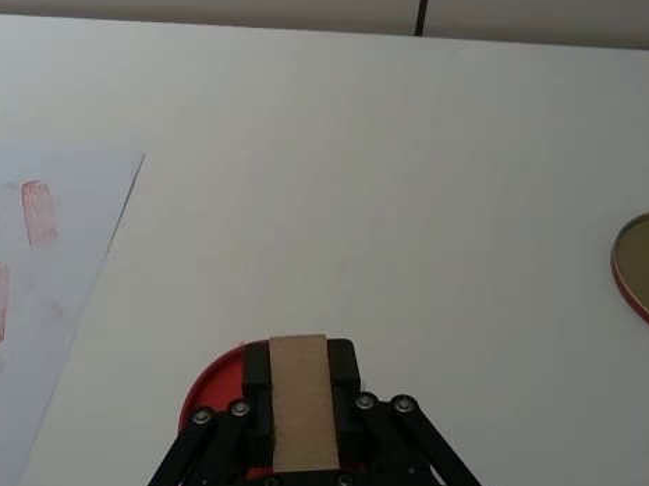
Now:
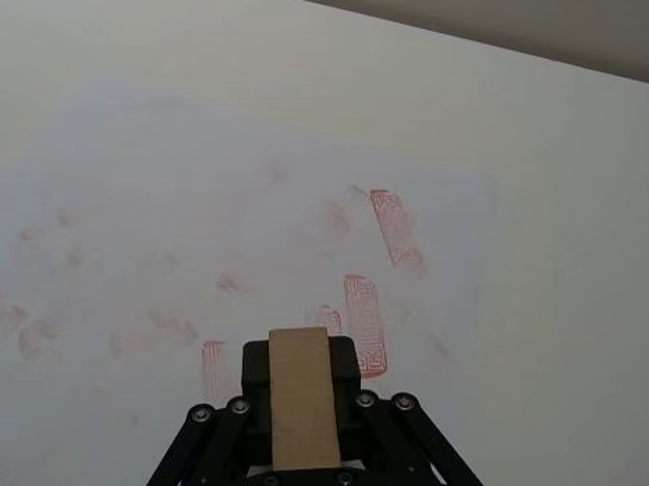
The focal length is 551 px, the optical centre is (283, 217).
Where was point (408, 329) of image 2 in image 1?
[31, 299]
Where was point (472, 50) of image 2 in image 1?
[143, 39]
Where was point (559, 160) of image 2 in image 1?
[202, 123]
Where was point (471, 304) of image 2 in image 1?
[94, 265]
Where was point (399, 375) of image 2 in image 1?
[13, 341]
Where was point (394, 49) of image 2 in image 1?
[71, 51]
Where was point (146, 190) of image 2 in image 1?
out of view
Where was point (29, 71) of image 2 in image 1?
out of view
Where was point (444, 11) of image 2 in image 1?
[123, 8]
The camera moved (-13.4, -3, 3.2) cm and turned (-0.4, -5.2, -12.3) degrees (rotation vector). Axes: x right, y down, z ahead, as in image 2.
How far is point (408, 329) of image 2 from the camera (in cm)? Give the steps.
In image 1: (31, 299)
Lens distortion: small
With the camera's turn undone = (31, 299) rotated by (0.4, 5.2, 12.3) degrees = (78, 244)
Shift in x = 78 − 408 = -330 px
Pixels from centre = 78 − 283 = -205 px
Depth = (focal length × move right − pixels from centre × move ahead) / shift = (551 × (-13.4) − (-205) × 3.2) / (-330) = (-7383.4 − (-656)) / (-330) = -6727.4 / (-330) = 20.4 cm
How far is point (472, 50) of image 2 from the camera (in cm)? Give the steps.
In image 1: (143, 39)
Lens distortion: small
With the camera's turn undone = (143, 39) rotated by (0.4, 5.2, 12.3) degrees = (235, 17)
Shift in x = 235 − 472 = -237 px
Pixels from centre = 235 − 283 = -48 px
Depth = (focal length × move right − pixels from centre × move ahead) / shift = (551 × (-13.4) − (-48) × 3.2) / (-237) = (-7383.4 − (-153.6)) / (-237) = -7229.8 / (-237) = 30.5 cm
